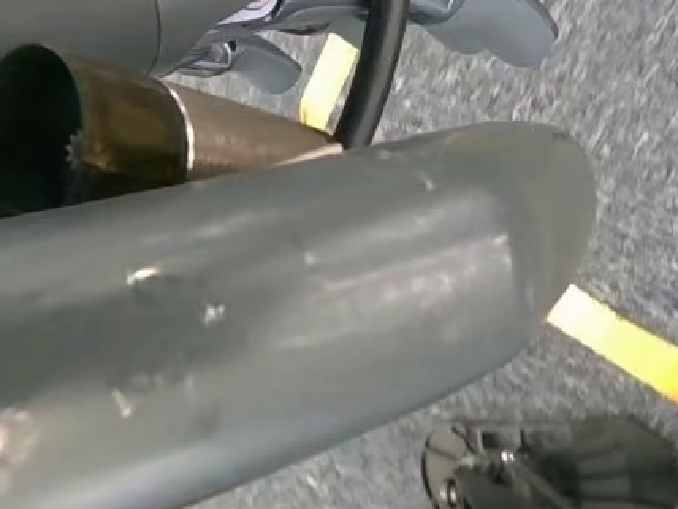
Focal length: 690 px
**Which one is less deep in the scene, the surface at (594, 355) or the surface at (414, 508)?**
surface at (594, 355)

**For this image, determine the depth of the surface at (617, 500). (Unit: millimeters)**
612

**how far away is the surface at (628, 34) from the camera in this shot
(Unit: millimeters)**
624

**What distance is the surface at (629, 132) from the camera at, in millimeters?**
626

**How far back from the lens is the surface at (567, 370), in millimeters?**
661

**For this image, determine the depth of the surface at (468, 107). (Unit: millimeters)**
706

